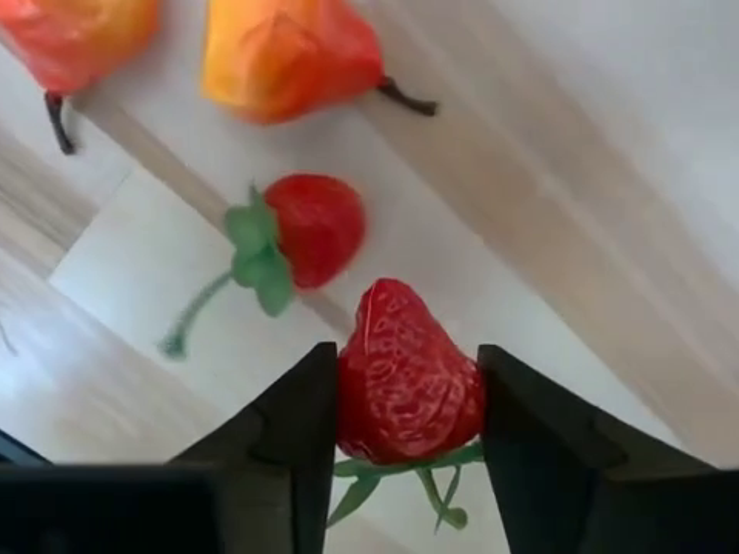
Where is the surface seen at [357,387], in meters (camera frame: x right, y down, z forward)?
(-0.002, 0.020, 0.091)

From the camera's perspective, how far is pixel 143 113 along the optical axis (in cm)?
11.3

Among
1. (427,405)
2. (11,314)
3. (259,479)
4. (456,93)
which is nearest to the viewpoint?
(259,479)

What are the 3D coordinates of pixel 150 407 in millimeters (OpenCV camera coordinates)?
(-64, 38, 144)

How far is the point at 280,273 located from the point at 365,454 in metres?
0.042

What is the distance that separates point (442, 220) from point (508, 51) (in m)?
0.039

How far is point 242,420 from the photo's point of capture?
69mm

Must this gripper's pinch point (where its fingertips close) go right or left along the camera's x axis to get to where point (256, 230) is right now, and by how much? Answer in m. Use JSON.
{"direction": "left", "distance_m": 0.034}

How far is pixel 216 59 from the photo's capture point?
84mm

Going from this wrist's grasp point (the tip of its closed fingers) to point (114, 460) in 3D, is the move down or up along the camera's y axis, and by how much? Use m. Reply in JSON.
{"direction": "down", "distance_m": 0.039}

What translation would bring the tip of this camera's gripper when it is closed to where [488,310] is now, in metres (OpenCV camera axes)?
(0.022, -0.011, 0.021)

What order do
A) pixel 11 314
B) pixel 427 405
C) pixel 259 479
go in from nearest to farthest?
pixel 259 479 < pixel 427 405 < pixel 11 314

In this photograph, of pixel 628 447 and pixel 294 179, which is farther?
pixel 294 179

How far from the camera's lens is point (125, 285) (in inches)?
5.10

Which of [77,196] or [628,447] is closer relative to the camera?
[628,447]

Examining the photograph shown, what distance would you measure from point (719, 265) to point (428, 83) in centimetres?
8.5

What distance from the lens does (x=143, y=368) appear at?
0.139 m

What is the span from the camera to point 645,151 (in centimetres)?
11.4

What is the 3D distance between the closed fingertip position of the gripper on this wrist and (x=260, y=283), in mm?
37

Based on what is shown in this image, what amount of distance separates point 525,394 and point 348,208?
5.5cm

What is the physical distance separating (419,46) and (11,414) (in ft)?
0.503

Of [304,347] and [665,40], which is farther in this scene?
[304,347]

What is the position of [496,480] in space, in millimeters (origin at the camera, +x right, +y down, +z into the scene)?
(23, 37, 91)

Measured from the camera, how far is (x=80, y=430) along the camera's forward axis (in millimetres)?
148

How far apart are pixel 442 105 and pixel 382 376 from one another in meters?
0.061

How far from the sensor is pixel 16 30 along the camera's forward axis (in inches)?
3.25

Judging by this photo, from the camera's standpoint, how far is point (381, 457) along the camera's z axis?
0.294ft
